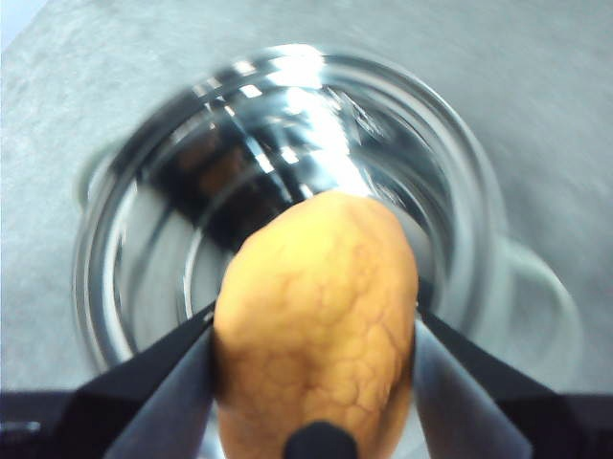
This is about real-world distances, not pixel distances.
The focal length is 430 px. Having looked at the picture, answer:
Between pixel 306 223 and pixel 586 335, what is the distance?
0.281m

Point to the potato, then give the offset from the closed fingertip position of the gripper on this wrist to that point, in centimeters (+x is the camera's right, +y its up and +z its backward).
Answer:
(316, 320), offset (0.1, 0.6, 4.1)

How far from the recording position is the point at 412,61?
421mm

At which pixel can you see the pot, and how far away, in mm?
(288, 162), 325 mm

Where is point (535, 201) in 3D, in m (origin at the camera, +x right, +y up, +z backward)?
(0.174, 0.021, -0.341)

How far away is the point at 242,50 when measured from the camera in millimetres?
487

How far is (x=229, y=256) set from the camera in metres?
0.347

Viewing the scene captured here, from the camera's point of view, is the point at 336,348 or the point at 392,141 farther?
the point at 392,141

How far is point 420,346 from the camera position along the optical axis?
0.111 meters

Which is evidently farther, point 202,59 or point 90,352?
point 202,59

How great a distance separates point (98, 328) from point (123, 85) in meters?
0.366

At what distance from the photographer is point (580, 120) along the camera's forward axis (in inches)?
13.99

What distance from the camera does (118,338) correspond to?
24.7cm

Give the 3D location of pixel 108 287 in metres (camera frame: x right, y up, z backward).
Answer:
(-0.124, -0.036, -0.262)

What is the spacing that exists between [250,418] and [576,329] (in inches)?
11.25

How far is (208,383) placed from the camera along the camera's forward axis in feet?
0.363

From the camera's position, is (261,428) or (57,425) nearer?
(57,425)

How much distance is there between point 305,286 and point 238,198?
24.9 cm

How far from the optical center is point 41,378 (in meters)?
0.394
